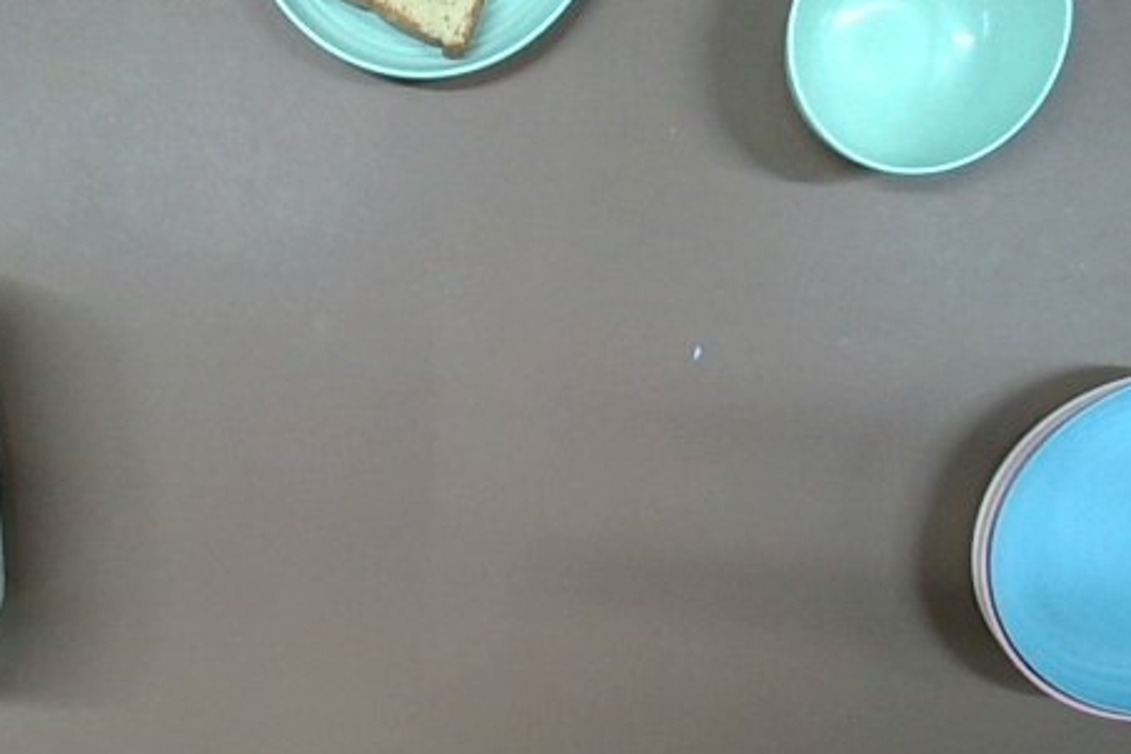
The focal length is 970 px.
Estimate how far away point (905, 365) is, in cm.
55.8
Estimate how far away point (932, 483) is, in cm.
57.2
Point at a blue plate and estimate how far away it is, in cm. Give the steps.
Pixel: (1122, 538)
Endpoints: (1097, 388), (1097, 715)
Span in pixels = 715 - 388 = 327 px
True span ~ 19.1 cm
Distance = focal length * true span / span in pixels = 970 * 19.1 / 327 = 56.7 cm
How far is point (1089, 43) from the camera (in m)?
0.514
